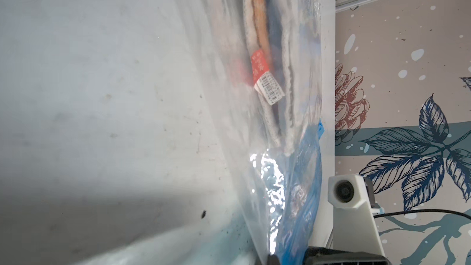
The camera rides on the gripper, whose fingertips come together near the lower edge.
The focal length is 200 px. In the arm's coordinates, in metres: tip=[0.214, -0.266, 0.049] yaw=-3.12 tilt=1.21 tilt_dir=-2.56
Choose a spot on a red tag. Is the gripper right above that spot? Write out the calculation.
Red tag: pixel (259, 62)
Going straight down, the gripper lands at: (207, 250)
Offset right in the picture ≈ 0.033 m
Offset up in the picture ≈ 0.110 m
Picture right, in the arm's axes = (cos(yaw), sin(yaw)) = (cos(-3.12), sin(-3.12)) = (-1.000, -0.022)
Picture up, in the arm's axes = (-sin(yaw), cos(yaw)) = (0.022, -1.000)
Move = offset right × picture right + offset up × picture up = 0.033 × (-1.000, -0.022) + 0.110 × (0.022, -1.000) = (-0.031, -0.111) m
Goal = tip + move = (0.214, -0.266) + (-0.031, -0.111) = (0.183, -0.377) m
Length of the move = √((-0.031)² + (-0.111)²) = 0.115 m
Lined up (within 0.02 m)? 0.115 ≥ 0.02, so no
